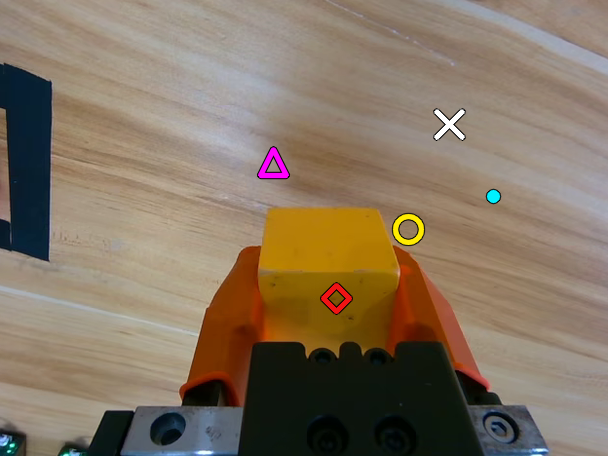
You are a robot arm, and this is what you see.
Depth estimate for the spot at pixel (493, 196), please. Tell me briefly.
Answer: Looks like 200mm.
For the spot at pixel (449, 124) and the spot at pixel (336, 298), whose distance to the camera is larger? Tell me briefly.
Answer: The spot at pixel (449, 124) is more distant.
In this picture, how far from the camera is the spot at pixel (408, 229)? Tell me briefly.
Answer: It's roughly 209mm from the lens.
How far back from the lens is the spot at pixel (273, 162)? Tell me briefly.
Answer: The spot at pixel (273, 162) sits about 190mm away.
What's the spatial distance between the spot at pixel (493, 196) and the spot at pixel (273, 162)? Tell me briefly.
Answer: Somewhere around 117mm.
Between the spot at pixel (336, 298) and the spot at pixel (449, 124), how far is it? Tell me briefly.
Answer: Just about 114mm.
